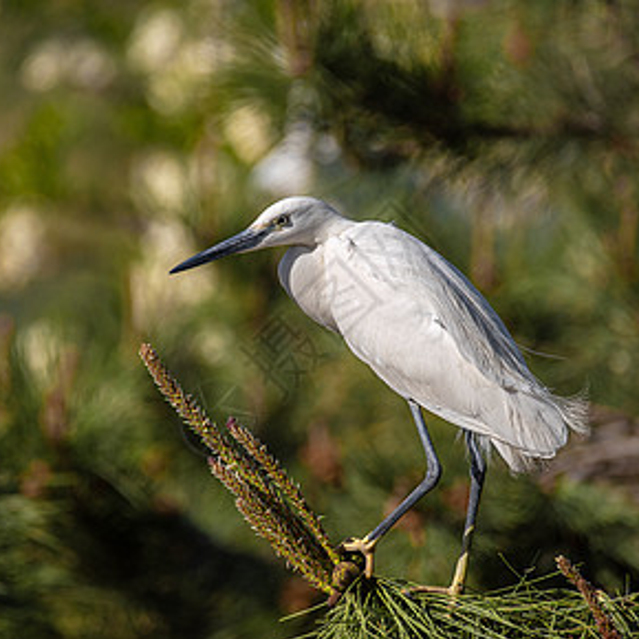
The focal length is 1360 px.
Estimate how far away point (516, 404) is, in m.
1.18
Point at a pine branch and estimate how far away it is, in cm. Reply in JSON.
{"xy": [258, 488], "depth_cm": 117.0}
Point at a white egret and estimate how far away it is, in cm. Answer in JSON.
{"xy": [415, 342], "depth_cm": 119.8}
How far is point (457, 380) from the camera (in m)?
1.19
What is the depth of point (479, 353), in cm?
119.9
